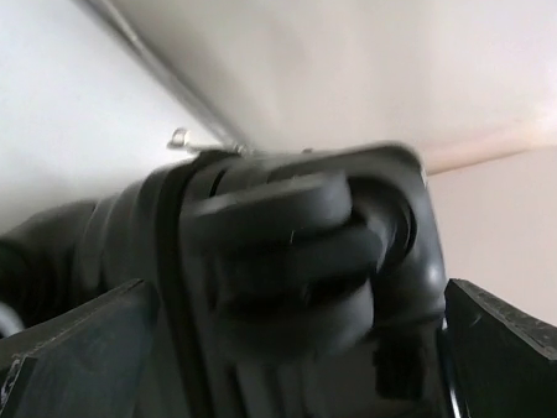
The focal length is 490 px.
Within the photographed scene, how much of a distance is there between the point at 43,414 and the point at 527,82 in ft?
2.477

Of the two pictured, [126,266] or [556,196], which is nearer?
[126,266]

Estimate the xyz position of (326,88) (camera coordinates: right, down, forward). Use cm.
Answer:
(6.5, -16.4, 65.8)

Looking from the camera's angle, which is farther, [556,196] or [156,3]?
[556,196]

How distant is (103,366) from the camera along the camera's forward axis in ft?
0.361

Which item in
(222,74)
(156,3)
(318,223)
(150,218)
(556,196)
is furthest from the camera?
(556,196)

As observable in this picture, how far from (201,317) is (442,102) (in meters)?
0.620

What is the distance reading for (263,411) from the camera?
7.63 inches

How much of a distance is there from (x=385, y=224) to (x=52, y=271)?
161mm

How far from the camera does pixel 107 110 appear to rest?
404 millimetres

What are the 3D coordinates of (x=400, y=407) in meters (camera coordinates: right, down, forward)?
(0.051, 0.083, 0.194)

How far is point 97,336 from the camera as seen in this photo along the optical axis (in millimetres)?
108

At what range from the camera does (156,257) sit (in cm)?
21.0

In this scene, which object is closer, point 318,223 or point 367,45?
point 318,223

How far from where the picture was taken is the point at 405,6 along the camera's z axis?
51.6 centimetres

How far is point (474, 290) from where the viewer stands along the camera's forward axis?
0.123m

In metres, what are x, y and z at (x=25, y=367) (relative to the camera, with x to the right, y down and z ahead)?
(-0.042, 0.027, 0.083)

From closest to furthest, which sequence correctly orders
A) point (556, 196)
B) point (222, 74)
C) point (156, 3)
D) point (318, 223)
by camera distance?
1. point (318, 223)
2. point (156, 3)
3. point (222, 74)
4. point (556, 196)

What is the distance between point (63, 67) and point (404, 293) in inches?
11.85

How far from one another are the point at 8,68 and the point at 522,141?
828 mm

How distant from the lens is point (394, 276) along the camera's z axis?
0.610 feet

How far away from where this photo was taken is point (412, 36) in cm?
56.6

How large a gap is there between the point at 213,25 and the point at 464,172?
0.559 m
